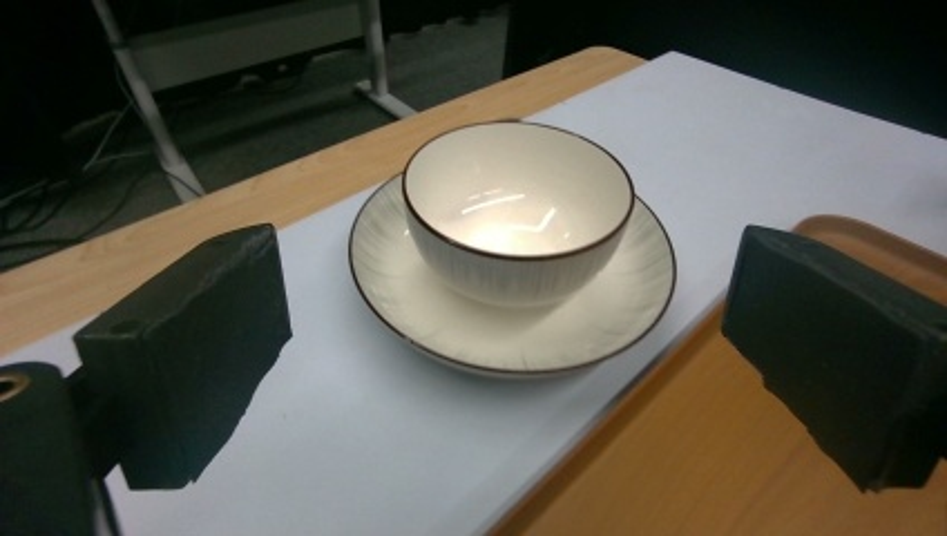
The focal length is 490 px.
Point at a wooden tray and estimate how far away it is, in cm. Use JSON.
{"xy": [697, 463], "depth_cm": 21.3}
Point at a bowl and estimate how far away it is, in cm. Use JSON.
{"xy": [517, 193], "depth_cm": 29.9}
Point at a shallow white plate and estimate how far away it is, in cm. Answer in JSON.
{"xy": [492, 340], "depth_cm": 25.3}
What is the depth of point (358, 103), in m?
1.87
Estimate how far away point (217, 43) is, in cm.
140.8
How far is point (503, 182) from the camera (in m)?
0.30
